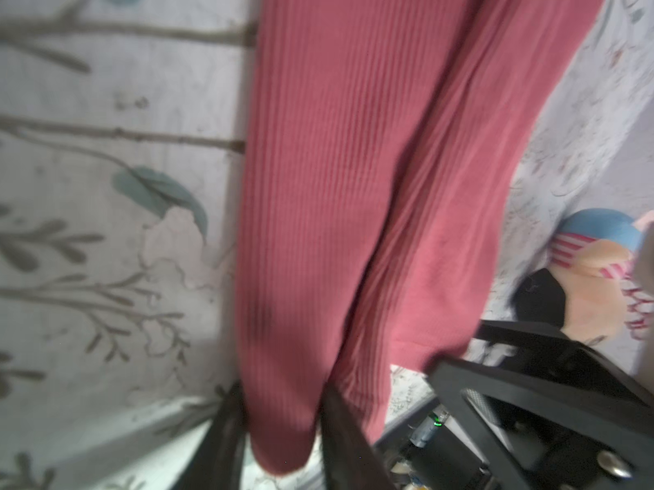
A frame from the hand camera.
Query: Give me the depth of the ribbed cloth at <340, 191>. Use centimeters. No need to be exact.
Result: 7 centimeters
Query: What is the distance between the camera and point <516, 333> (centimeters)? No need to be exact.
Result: 18 centimeters
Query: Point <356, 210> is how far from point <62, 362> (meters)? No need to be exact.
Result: 0.08 meters
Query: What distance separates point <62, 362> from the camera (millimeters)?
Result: 50 millimeters
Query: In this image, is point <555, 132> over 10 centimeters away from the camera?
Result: yes
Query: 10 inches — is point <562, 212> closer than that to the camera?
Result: no
